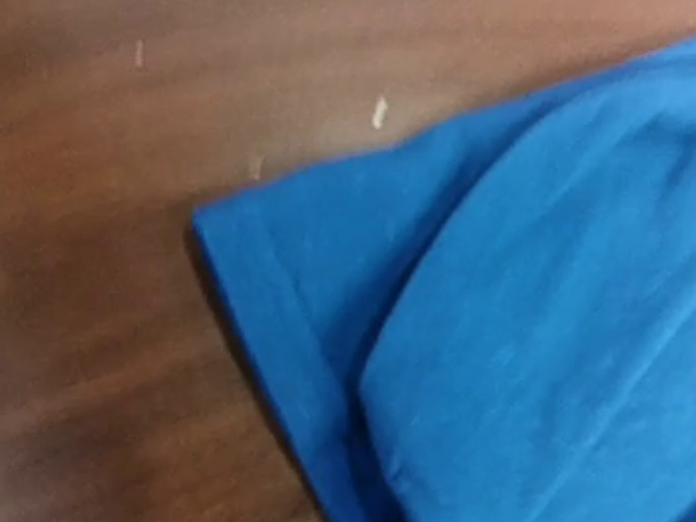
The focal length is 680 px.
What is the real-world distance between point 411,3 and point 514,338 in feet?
0.35

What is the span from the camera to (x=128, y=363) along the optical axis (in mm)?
172

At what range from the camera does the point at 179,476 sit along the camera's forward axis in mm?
169

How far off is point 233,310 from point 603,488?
11.6 centimetres

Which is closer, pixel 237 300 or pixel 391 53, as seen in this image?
pixel 237 300

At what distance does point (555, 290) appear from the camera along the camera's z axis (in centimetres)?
17.4

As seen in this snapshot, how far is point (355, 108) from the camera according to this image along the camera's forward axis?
0.625 ft

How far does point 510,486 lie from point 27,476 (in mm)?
127

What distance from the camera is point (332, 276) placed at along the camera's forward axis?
169mm

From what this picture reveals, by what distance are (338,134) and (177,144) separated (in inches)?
1.77

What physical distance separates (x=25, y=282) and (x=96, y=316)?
0.02 metres

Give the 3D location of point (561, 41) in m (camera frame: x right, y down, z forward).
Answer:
(0.067, -0.072, 0.204)

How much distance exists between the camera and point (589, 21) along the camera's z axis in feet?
0.68

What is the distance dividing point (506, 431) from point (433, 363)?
0.03 meters

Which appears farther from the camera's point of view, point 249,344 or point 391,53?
point 391,53

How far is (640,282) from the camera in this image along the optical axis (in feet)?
0.57

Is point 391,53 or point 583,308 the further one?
point 391,53

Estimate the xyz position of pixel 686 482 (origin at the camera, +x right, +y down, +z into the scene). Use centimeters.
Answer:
(10.4, 6.8, 18.3)

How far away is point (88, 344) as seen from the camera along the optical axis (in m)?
0.17

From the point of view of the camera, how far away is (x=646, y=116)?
6.89 inches

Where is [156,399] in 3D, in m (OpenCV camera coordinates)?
(-0.050, 0.035, 0.171)
